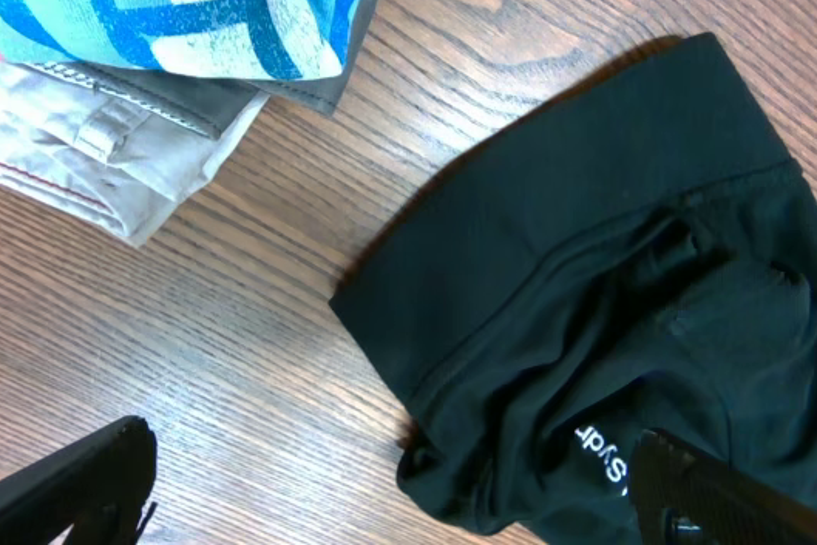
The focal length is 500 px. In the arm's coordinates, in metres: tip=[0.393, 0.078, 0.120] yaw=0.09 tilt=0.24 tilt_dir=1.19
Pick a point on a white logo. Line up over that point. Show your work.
White logo: at (595, 443)
Spot straight below the gripper: (362, 282)
Offset right in the picture: about 0.093 m
Offset up in the picture: about -0.063 m
Picture right, in the arm's axes = (cos(yaw), sin(yaw)) = (cos(0.09), sin(0.09)) = (0.996, 0.090)
Picture up, in the arm's axes = (-sin(yaw), cos(yaw)) = (-0.090, 0.996)
Move = offset right * picture right + offset up * picture up = 0.093 * (0.996, 0.090) + (-0.063) * (-0.090, 0.996) = (0.098, -0.054) m
Goal = tip + move = (0.393, 0.078) + (0.098, -0.054) = (0.491, 0.024) m
Distance to move = sqrt(0.098^2 + (-0.054)^2) = 0.112 m
Lined up already (within 0.02 m)? 0.112 >= 0.02, so no
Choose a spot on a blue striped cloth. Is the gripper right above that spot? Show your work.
Blue striped cloth: at (258, 34)
Spot straight below the gripper: (362, 282)
Offset right in the picture: about -0.027 m
Offset up in the picture: about 0.080 m
Picture right, in the arm's axes = (cos(yaw), sin(yaw)) = (cos(0.09), sin(0.09)) = (0.996, 0.090)
Picture up, in the arm's axes = (-sin(yaw), cos(yaw)) = (-0.090, 0.996)
Move = offset right * picture right + offset up * picture up = -0.027 * (0.996, 0.090) + 0.080 * (-0.090, 0.996) = (-0.034, 0.077) m
Goal = tip + move = (0.393, 0.078) + (-0.034, 0.077) = (0.359, 0.155) m
Distance to move = sqrt((-0.034)^2 + 0.077^2) = 0.084 m
Lined up (within 0.02 m)? 0.084 >= 0.02, so no
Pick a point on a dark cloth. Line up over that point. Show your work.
Dark cloth: at (601, 297)
Spot straight below the gripper: (362, 282)
Offset right in the picture: about 0.102 m
Offset up in the picture: about -0.006 m
Picture right, in the arm's axes = (cos(yaw), sin(yaw)) = (cos(0.09), sin(0.09)) = (0.996, 0.090)
Picture up, in the arm's axes = (-sin(yaw), cos(yaw)) = (-0.090, 0.996)
Move = offset right * picture right + offset up * picture up = 0.102 * (0.996, 0.090) + (-0.006) * (-0.090, 0.996) = (0.102, 0.003) m
Goal = tip + move = (0.393, 0.078) + (0.102, 0.003) = (0.495, 0.081) m
Distance to move = sqrt(0.102^2 + 0.003^2) = 0.102 m
Lined up already (within 0.02 m)? 0.102 >= 0.02, so no
